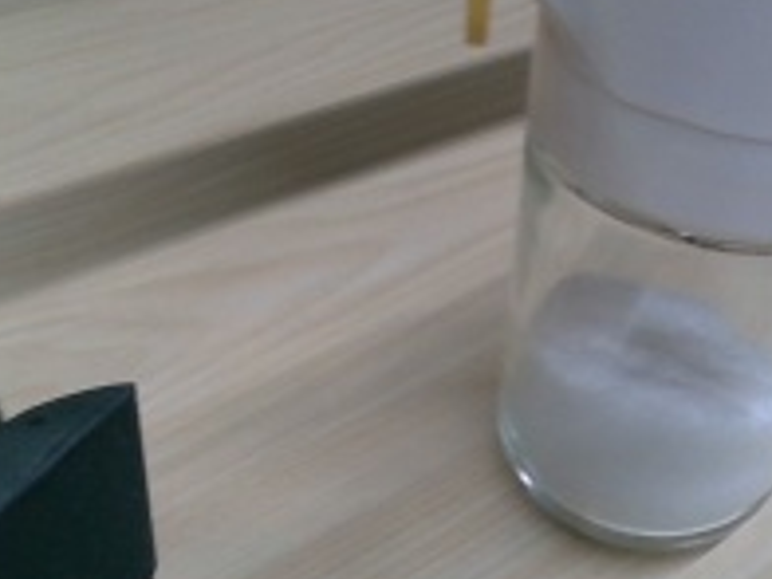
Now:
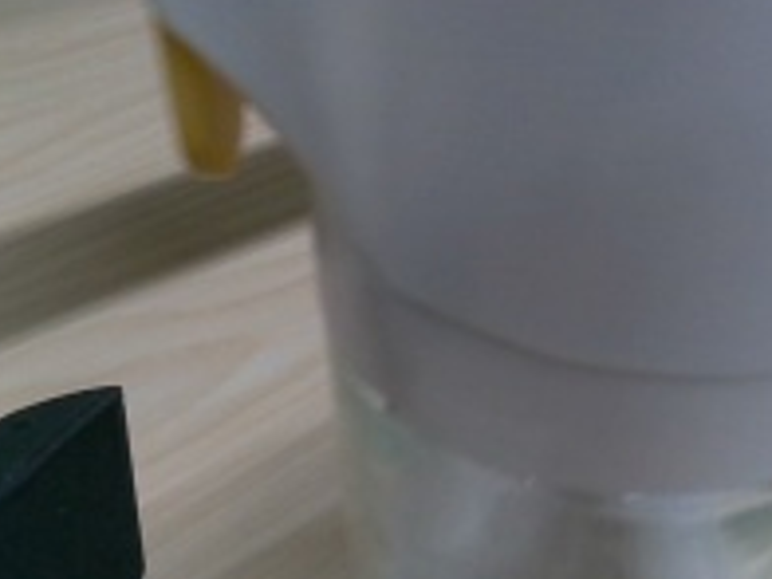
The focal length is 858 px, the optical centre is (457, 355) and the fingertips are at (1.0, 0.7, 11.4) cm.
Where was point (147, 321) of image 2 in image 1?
[296, 225]
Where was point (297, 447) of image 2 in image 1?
[429, 320]
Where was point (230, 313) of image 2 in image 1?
[365, 220]
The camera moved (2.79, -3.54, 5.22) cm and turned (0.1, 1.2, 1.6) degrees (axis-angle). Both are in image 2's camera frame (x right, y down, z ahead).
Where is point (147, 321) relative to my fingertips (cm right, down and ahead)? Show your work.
Same point in image 1: (296, 225)
Lens distortion: small
With the camera's turn undone = (296, 225) rotated by (-0.1, -1.2, -1.6) degrees = (274, 231)
Parallax in x = 274 - 147 = 127 px
Pixels from centre = 274 - 457 = -183 px
Depth = (focal length · move right - pixels from centre · move ahead) / parallax = (858 · 2.79 - (-183) · 5.22) / 127 = (2393.82 - (-955.26)) / 127 = 3349.08 / 127 = 26.4 cm
Right of the camera = (x - centre x) · depth / focal length = (147 - 457) · 26.4 / 858 = -9.5 cm
Down from the camera = (y - centre y) · depth / focal length = (321 - 355) · 26.4 / 858 = -1.0 cm
From the fingertips = (right, down, depth) - fingertips = (-9.5, -1.0, 26.4) - (1.0, 0.7, 11.4) = (-10.5, -1.7, 15.0) cm
If I closed now, would that point be between the fingertips? no
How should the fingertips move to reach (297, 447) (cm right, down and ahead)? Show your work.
Same point in image 1: (429, 320)
Lens distortion: small
With the camera's turn undone = (429, 320) rotated by (-0.1, -1.2, -1.6) degrees = (410, 323)
Parallax in y = 323 - 447 = -124 px
Pixels from centre = 323 - 355 = -32 px
Depth = (focal length · move down - pixels from centre · move ahead) / parallax = (858 · (-3.54) - (-32) · 5.22) / (-124) = (-3037.32 - (-167.04)) / (-124) = -2870.28 / (-124) = 23.1 cm
Right of the camera = (x - centre x) · depth / focal length = (297 - 457) · 23.1 / 858 = -4.3 cm
Down from the camera = (y - centre y) · depth / focal length = (447 - 355) · 23.1 / 858 = 2.5 cm
From the fingertips = (right, down, depth) - fingertips = (-4.3, 2.5, 23.1) - (1.0, 0.7, 11.4) = (-5.3, 1.8, 11.7) cm
If I closed now, would that point be between the fingertips? no
